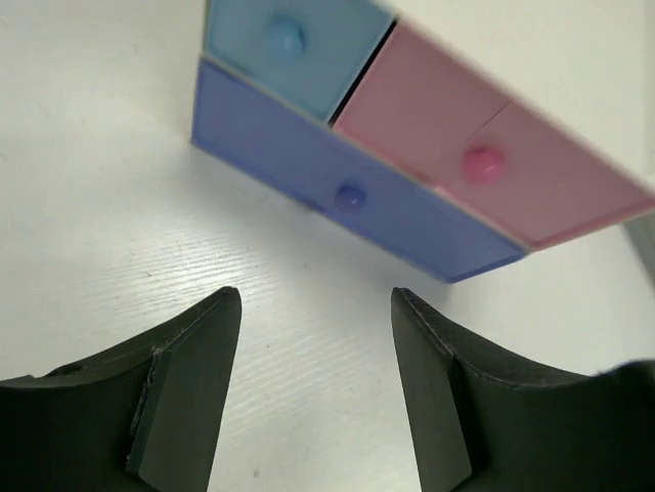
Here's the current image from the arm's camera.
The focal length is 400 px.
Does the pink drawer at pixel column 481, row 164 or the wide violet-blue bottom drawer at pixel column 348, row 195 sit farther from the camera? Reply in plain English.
The wide violet-blue bottom drawer.
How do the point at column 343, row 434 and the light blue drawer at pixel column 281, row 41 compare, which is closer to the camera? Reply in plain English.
The light blue drawer at pixel column 281, row 41 is closest.
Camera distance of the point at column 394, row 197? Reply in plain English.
242 millimeters.
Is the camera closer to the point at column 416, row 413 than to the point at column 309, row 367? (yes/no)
Yes
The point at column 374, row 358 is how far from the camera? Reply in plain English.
It's about 278 millimeters away.
